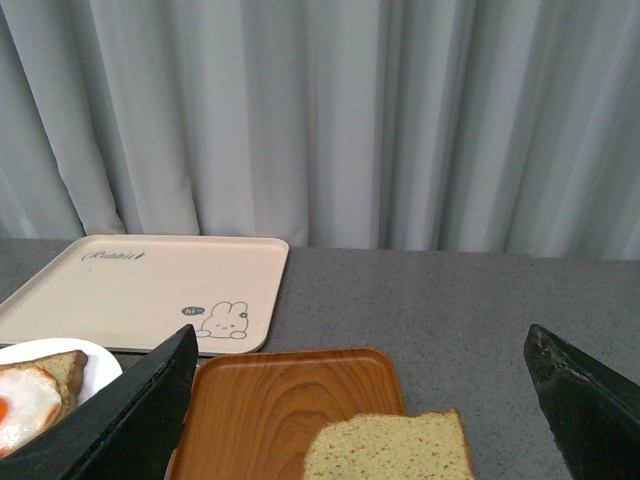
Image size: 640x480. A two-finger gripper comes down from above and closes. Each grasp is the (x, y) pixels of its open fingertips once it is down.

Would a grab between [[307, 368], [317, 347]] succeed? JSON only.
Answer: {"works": true}

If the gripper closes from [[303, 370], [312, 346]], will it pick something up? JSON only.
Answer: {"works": true}

